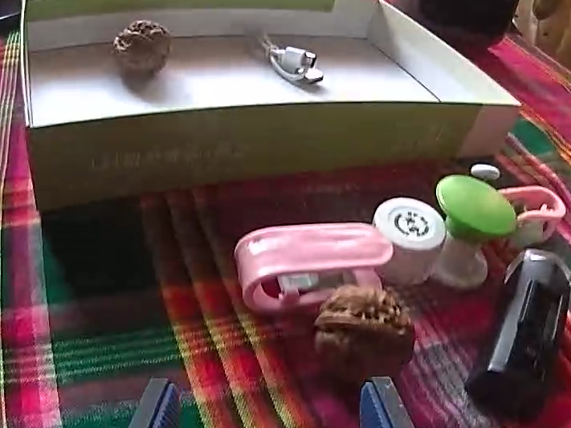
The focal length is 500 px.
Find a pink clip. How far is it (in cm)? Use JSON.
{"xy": [309, 262], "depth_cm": 14.6}
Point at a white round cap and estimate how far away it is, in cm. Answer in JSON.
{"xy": [409, 226], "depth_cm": 16.9}
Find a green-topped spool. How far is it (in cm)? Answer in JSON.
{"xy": [474, 210], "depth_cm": 16.6}
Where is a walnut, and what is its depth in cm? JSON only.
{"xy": [140, 49], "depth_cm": 22.3}
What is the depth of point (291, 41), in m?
0.303
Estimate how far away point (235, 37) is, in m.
0.293
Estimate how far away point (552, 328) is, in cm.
14.7
